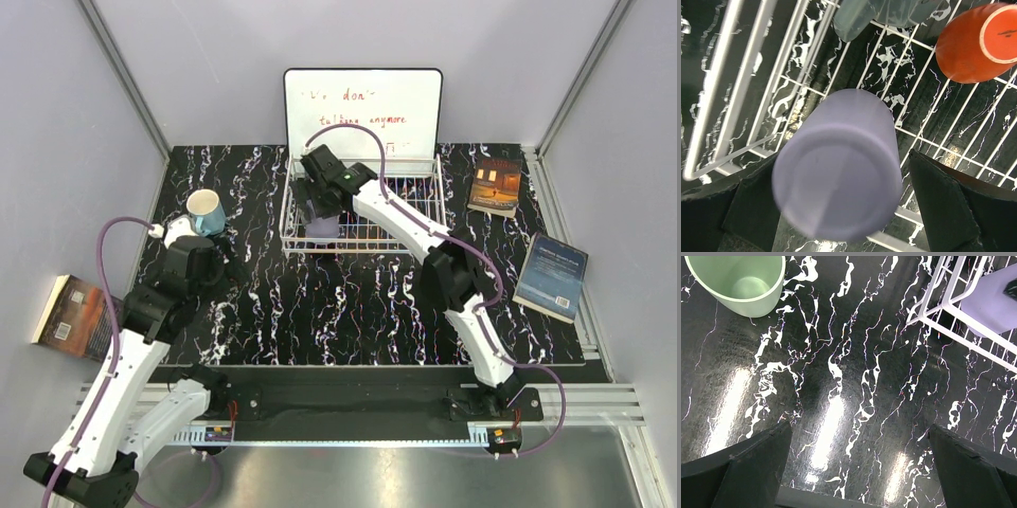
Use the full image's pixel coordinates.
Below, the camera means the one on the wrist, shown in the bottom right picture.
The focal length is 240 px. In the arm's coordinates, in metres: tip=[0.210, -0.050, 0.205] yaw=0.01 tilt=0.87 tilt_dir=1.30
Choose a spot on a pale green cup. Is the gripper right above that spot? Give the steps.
Pale green cup: pixel (740, 278)
Going straight down, the gripper lands at: (819, 404)
Offset right in the image: about -0.098 m
Offset up in the image: about 0.159 m
Image right, in the arm's axes = (cos(yaw), sin(yaw)) = (cos(0.01), sin(0.01)) = (1.000, 0.010)
Image up, in the arm's axes = (-sin(yaw), cos(yaw)) = (-0.010, 1.000)
Move = offset right * image right + offset up * image up = -0.098 * (1.000, 0.010) + 0.159 * (-0.010, 1.000) = (-0.100, 0.158) m
Goal = tip + move = (0.210, -0.050) + (-0.100, 0.158) = (0.110, 0.108) m
Length of the move = sqrt((-0.100)^2 + 0.158^2) = 0.187 m
Lined up (within 0.02 m)? 0.187 >= 0.02, so no
